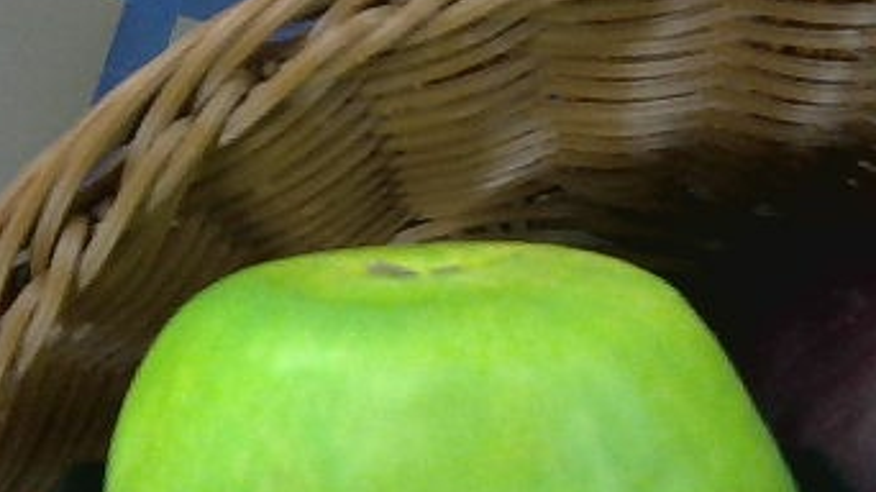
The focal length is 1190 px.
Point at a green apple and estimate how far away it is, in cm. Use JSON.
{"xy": [462, 480], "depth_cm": 13.8}
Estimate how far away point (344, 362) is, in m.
0.145
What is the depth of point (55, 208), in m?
0.152
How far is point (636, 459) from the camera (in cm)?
13.9
